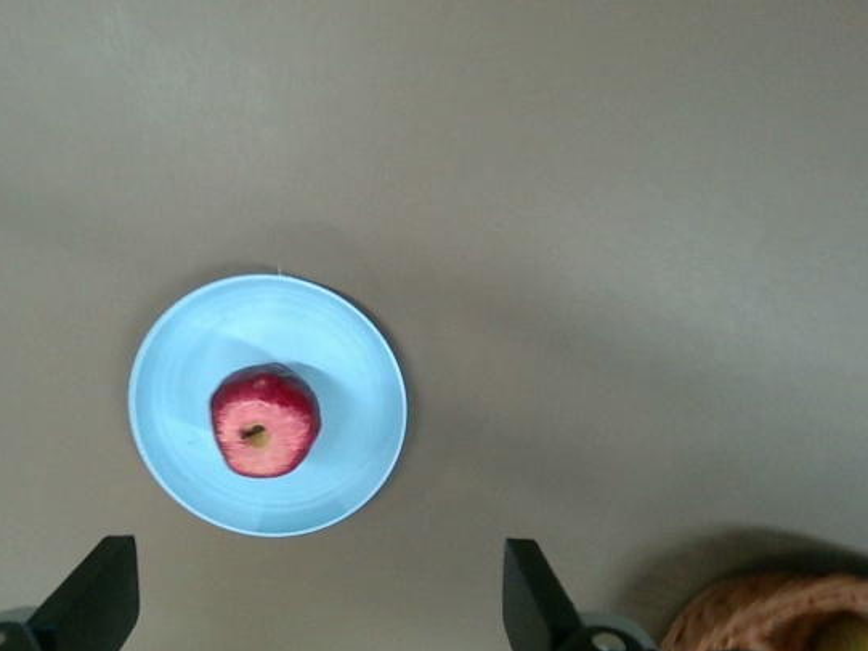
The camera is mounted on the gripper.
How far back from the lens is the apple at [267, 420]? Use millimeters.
roughly 383 mm
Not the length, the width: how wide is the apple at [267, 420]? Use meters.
roughly 0.066 m
